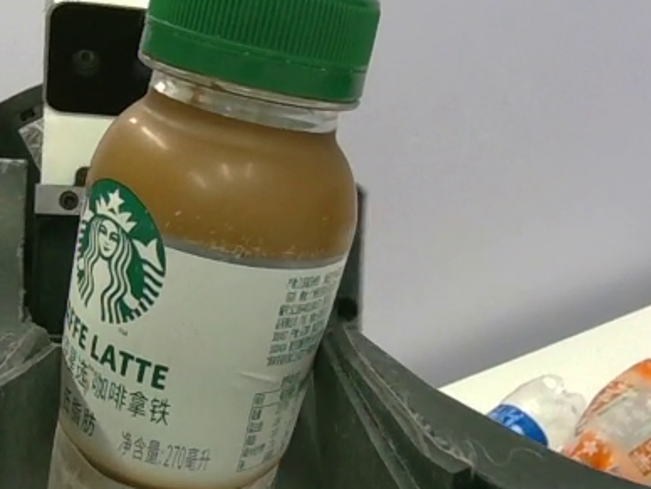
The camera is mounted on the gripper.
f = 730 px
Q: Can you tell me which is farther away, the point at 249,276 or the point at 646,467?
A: The point at 646,467
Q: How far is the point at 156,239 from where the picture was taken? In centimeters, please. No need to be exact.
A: 11 cm
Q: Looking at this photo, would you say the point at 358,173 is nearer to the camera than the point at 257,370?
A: No
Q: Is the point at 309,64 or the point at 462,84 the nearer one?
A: The point at 309,64
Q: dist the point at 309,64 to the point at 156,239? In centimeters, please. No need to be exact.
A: 3 cm
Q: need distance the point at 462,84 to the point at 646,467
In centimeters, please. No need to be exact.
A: 42 cm
